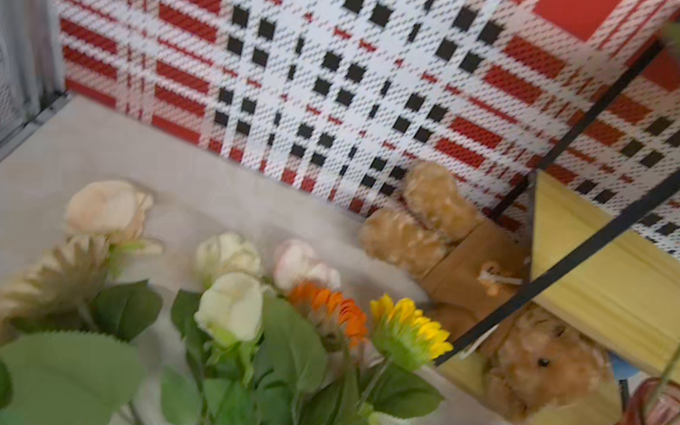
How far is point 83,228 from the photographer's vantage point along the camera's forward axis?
1.265ft

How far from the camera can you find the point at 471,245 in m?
0.480

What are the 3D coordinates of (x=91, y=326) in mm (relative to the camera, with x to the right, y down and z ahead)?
(-204, 88, 326)

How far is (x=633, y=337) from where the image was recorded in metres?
0.362

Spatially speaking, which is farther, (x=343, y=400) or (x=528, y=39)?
(x=528, y=39)

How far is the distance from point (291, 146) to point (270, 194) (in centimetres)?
7.4

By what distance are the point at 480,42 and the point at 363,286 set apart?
0.291 metres

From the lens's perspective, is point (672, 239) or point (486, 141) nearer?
point (486, 141)

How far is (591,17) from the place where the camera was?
1.352 ft

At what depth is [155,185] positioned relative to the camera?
485 mm

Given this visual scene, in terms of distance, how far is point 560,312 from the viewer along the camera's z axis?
354 millimetres

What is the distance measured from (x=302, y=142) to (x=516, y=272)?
0.316 m

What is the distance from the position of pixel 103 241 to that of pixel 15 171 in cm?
17.1

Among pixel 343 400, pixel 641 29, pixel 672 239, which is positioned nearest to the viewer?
pixel 343 400

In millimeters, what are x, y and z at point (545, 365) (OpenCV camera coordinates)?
(217, 153, 422)

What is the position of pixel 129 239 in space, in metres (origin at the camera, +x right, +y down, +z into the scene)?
(-0.208, 0.026, 0.397)

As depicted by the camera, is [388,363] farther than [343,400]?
Yes

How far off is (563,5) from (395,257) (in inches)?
11.40

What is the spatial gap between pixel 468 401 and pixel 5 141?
617mm

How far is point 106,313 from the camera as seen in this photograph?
34.5 centimetres

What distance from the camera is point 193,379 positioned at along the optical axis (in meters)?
0.356

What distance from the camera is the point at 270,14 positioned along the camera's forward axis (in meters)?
0.459

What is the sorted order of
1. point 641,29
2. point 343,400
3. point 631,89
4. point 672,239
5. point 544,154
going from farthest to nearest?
point 672,239
point 544,154
point 631,89
point 641,29
point 343,400
